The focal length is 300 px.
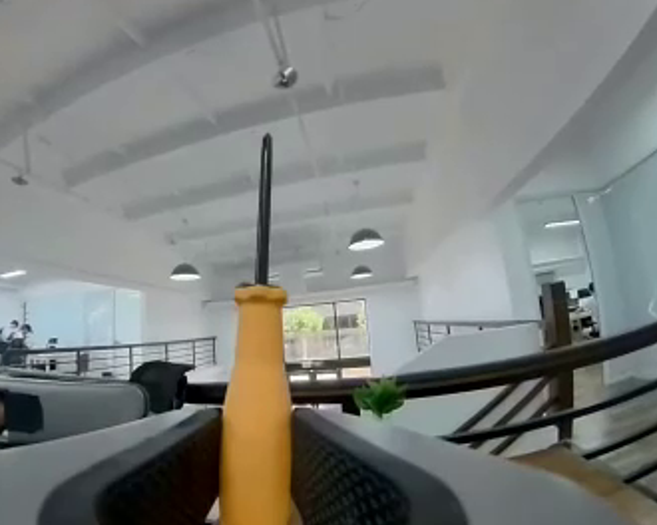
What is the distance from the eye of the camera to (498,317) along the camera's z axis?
12.319 ft

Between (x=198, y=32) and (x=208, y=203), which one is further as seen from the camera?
(x=208, y=203)

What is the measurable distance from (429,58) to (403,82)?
423 mm

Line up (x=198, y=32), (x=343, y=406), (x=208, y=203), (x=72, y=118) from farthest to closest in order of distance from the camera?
(x=208, y=203)
(x=72, y=118)
(x=198, y=32)
(x=343, y=406)

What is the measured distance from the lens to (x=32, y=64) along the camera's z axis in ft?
5.435

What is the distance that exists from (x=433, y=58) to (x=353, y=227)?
4.147 m

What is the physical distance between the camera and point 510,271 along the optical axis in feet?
11.544

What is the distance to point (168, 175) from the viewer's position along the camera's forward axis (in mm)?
4191

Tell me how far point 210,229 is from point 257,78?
3751mm

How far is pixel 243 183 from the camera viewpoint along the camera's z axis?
15.874ft

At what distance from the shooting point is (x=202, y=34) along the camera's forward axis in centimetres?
203.4

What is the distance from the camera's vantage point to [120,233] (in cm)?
482.2

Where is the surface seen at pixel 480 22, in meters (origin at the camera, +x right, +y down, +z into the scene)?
(1.448, -2.087, 2.230)

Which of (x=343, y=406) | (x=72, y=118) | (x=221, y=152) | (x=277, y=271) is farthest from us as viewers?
(x=277, y=271)

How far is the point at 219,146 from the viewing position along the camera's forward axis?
3.842 meters

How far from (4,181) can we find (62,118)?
1.428m

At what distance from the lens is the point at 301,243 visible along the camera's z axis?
23.493 feet

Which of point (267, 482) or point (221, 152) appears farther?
point (221, 152)

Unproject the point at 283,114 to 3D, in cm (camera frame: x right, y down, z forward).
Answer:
(-49.3, -181.1, 344.1)

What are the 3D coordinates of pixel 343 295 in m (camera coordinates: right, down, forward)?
(0.374, 0.800, 7.437)

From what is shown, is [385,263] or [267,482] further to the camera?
[385,263]

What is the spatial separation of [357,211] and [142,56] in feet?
15.485

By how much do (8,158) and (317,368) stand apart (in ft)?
24.466
